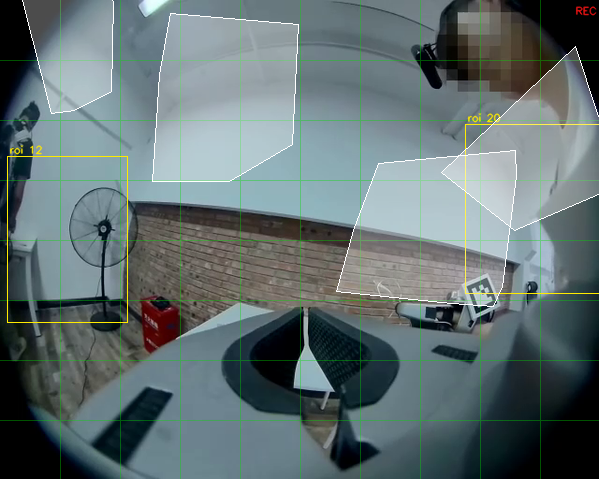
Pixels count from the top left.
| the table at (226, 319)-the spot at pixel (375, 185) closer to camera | The table at (226, 319) |
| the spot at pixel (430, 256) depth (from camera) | 94.9 centimeters |
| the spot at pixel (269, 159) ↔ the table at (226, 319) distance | 112.7 centimeters |
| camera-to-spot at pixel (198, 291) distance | 100.2 centimeters |
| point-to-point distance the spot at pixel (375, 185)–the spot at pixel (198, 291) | 163.2 centimeters |
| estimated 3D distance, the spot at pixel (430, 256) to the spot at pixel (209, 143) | 226.0 centimeters |
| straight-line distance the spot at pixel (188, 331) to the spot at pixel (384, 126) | 262.6 centimeters |
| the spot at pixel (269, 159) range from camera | 98.7 centimeters |
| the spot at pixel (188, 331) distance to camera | 95.5 centimeters |
